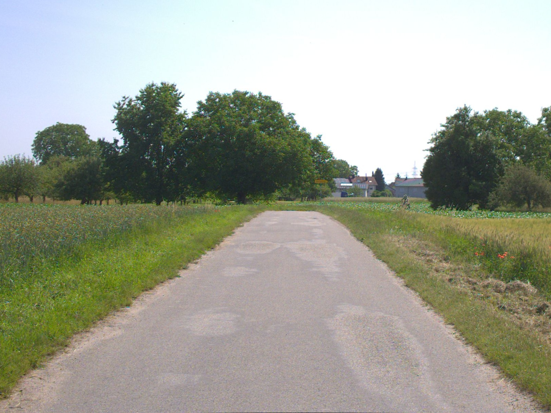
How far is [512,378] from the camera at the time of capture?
9.57 m

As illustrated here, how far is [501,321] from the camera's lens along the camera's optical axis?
41.2 ft

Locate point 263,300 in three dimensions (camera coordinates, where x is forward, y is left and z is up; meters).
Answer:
(15.49, 0.15, -1.23)

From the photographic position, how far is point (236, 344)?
11279mm

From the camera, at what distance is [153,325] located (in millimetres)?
13012

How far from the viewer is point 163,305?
1522 centimetres

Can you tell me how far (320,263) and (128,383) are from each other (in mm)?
13649

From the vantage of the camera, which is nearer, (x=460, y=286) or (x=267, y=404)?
(x=267, y=404)

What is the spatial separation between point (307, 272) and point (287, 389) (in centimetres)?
1147

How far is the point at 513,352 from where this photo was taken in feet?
34.1

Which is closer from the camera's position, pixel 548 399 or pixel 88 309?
pixel 548 399

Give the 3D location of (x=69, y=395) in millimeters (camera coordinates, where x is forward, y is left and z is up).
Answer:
(8826, 1537, -1400)

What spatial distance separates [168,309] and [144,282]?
2069 millimetres

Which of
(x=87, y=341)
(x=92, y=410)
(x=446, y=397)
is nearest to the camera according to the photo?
(x=92, y=410)

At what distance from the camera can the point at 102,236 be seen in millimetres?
22783

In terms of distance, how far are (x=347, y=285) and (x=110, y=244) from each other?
272 inches

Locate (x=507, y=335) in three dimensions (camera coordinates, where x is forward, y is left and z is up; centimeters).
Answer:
(1161, -229, -126)

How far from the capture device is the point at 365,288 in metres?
17.8

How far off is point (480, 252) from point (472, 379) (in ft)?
41.4

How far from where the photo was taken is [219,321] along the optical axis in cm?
1321

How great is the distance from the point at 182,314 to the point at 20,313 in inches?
87.1

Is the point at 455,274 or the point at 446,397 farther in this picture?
the point at 455,274

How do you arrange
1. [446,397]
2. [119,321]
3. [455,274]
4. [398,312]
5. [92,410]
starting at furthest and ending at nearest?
[455,274] > [398,312] > [119,321] > [446,397] > [92,410]
